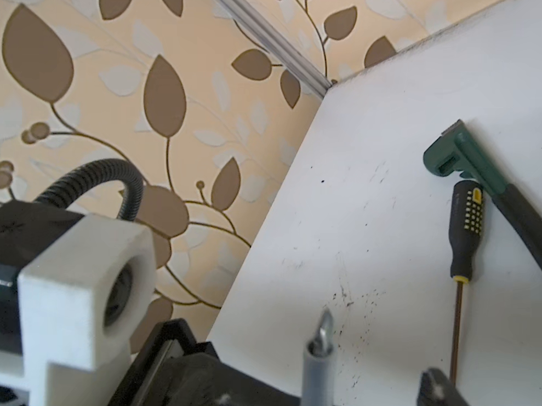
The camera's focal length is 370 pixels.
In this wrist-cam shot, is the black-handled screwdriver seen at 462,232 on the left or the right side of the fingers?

right

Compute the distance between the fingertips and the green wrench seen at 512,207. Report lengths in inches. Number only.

11.2

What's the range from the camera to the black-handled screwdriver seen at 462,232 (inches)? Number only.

13.1

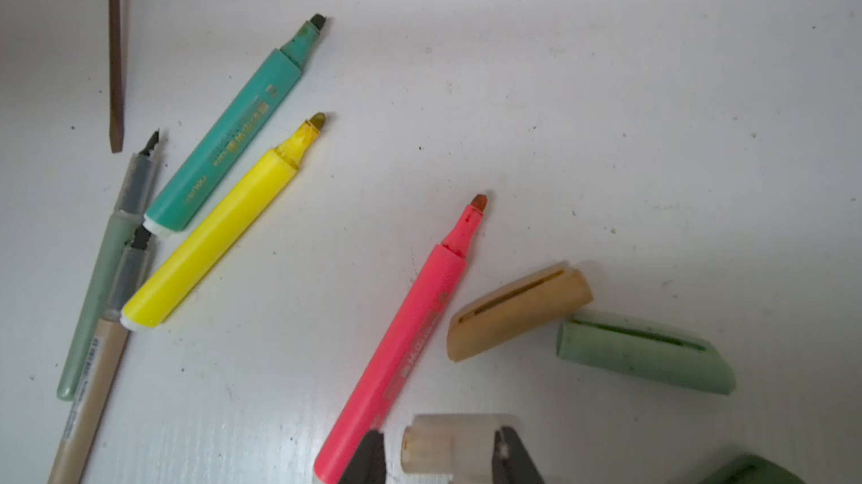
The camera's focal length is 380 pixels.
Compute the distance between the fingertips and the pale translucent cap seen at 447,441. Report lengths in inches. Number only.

2.2

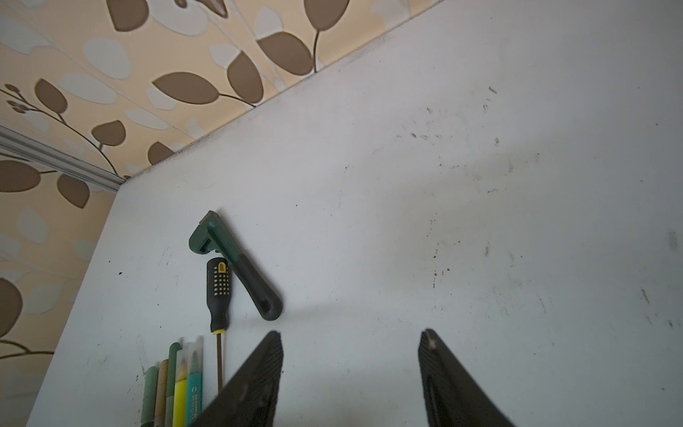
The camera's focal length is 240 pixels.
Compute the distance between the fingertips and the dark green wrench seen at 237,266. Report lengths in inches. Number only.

11.0

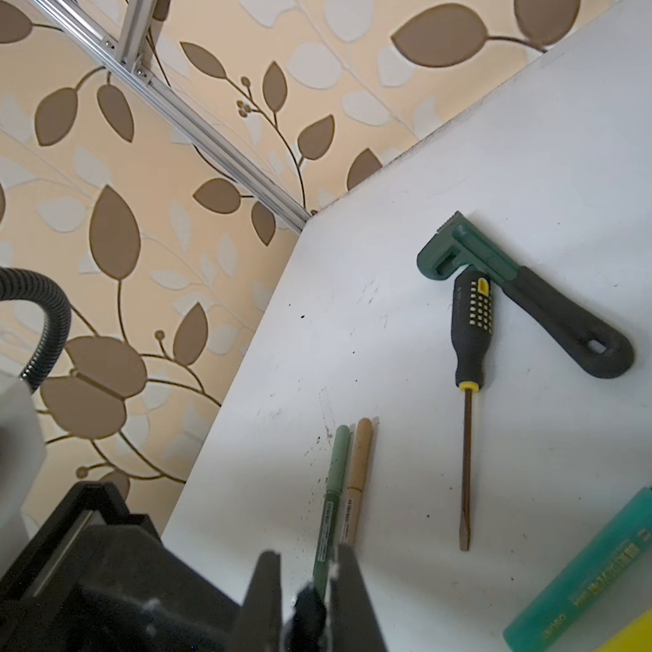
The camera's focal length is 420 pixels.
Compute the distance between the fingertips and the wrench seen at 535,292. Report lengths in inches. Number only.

10.2

